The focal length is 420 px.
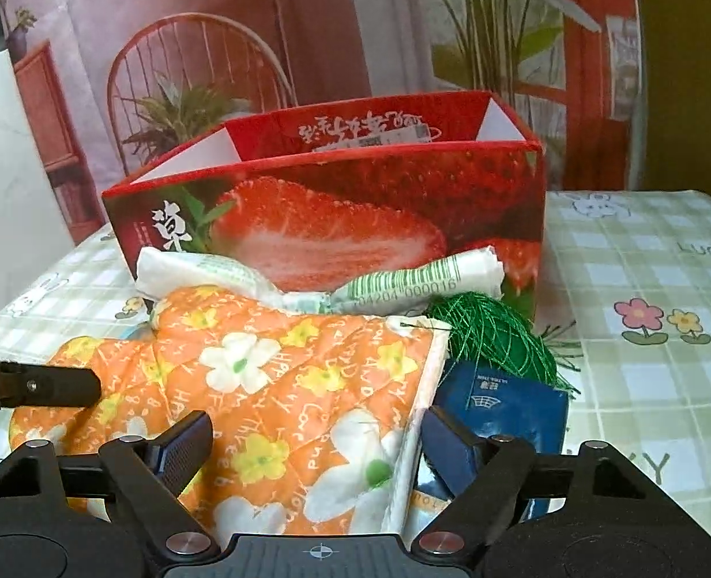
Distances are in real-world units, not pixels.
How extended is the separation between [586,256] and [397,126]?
9.12 inches

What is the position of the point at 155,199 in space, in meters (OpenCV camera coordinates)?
(-0.139, -0.065, 0.276)

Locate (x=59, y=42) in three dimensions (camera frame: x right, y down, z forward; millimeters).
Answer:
(-609, -545, 643)

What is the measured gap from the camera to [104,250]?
54.4 centimetres

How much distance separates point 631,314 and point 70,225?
118.2 cm

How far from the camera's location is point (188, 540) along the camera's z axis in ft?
0.173

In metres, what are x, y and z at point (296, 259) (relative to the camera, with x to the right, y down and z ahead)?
(-0.039, -0.019, 0.282)

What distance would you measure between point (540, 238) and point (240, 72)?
21.48 inches

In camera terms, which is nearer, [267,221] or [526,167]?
[526,167]

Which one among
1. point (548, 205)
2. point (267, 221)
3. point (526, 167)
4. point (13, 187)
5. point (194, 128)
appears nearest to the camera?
point (526, 167)

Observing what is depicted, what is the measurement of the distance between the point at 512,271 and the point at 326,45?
46.7 cm

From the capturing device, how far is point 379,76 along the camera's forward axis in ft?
1.862

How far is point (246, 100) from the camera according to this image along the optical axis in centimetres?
61.9

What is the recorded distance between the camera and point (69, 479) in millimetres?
71

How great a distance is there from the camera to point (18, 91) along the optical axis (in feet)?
2.695

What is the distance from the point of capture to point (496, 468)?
3.13 inches

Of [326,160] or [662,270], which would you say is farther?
[662,270]

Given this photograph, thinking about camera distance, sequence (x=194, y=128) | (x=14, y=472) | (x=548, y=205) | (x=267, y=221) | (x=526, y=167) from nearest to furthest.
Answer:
(x=14, y=472)
(x=526, y=167)
(x=267, y=221)
(x=548, y=205)
(x=194, y=128)

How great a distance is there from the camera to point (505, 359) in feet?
0.658

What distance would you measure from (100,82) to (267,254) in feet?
2.316

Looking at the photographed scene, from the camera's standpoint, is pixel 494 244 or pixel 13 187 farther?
pixel 13 187

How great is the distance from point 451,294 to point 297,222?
10.5 cm

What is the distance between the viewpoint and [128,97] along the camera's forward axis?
673mm
